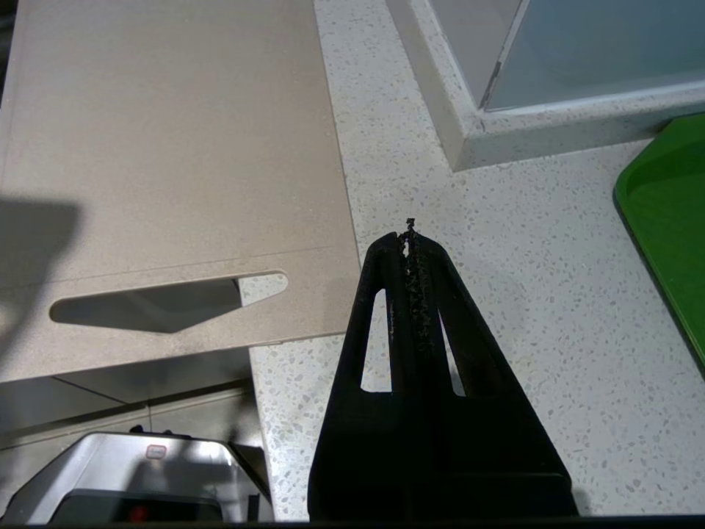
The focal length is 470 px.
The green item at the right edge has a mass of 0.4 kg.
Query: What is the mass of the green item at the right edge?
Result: 0.4 kg
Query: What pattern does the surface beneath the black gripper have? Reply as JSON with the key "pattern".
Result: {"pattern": "speckled"}
Query: Guess how far the surface at column 213, row 213 is from the lens. I need it in centimetres.
Result: 32cm.
Query: Measure the straight-line distance from the spot at column 168, row 148 to the speckled pale countertop at column 550, row 309. I need it in centimetres.
Result: 29cm.
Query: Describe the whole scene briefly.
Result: A black gripper with slotted fingers reaches over a pale countertop. A large beige board with a cut-out handle lies to the left and overhangs the counter edge, while part of a green tray-like item shows at the right. A silver and black object sits lower down at the bottom left.
Query: which is deeper the surface at column 59, row 72 or the speckled pale countertop at column 550, row 309
Result: The surface at column 59, row 72.
Query: Measured from the camera, is the surface at column 704, row 462 farther than the spot at column 168, row 148?
Result: No.
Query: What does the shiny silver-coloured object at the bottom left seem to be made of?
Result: It seems to be made of metal, or of plastic with a metallic finish.
